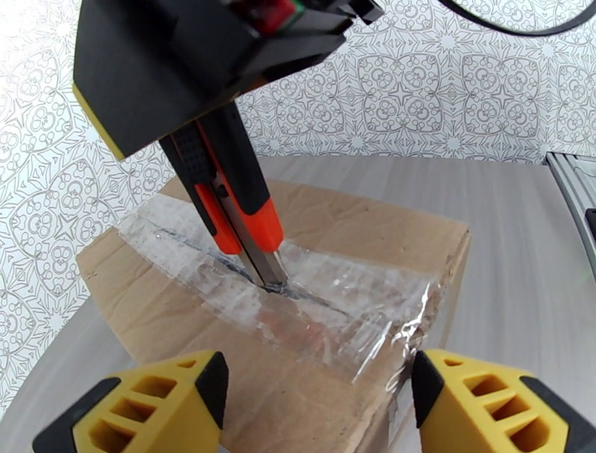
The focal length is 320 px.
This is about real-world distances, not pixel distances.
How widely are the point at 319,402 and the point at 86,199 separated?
1.692 ft

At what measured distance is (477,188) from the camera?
443mm

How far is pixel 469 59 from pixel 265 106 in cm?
46.8

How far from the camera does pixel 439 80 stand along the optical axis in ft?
1.733

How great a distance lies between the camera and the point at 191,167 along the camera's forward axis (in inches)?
4.23

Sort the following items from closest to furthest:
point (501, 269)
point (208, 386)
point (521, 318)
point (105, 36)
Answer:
point (105, 36) < point (208, 386) < point (521, 318) < point (501, 269)

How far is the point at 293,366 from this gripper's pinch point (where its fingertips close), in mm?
15

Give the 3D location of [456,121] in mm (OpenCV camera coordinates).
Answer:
(287, -188, 559)

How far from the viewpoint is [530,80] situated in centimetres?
44.1

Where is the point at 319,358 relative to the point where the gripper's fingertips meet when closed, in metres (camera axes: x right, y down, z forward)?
(0.000, 0.001, 0.011)

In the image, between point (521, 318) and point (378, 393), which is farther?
point (521, 318)

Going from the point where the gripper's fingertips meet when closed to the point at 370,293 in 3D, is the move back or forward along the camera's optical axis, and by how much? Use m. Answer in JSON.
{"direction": "forward", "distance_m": 0.030}

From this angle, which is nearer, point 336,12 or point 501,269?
point 336,12

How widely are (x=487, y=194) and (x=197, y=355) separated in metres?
0.466

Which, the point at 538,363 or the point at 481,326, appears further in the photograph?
the point at 481,326

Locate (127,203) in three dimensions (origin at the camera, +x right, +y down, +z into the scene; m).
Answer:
(-0.342, -0.024, 0.505)

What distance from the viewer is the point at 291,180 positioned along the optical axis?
57.1cm

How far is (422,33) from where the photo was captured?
0.490 metres

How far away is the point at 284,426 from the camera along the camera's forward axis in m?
0.084

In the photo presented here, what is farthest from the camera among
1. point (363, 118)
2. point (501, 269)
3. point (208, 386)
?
point (363, 118)

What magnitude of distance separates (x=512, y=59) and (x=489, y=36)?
0.061 metres

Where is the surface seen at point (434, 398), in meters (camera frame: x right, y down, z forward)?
(0.034, 0.051, 0.072)

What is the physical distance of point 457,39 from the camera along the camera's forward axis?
468 millimetres

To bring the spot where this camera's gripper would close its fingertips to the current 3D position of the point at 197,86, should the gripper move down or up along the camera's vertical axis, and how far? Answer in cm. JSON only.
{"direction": "up", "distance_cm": 7.5}

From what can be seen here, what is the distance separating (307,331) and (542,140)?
63.8 cm

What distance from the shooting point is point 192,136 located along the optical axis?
0.326 feet

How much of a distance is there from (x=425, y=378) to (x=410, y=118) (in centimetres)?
59.4
